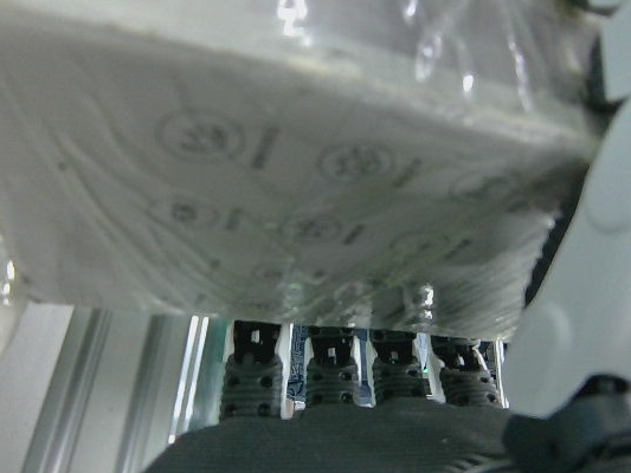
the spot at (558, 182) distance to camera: 0.090m
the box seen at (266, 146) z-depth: 0.084m
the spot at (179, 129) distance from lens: 0.081m
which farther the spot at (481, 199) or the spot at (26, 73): the spot at (481, 199)
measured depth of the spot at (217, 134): 0.081m
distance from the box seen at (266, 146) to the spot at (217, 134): 0.008m
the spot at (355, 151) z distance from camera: 0.085m
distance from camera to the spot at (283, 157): 0.086m
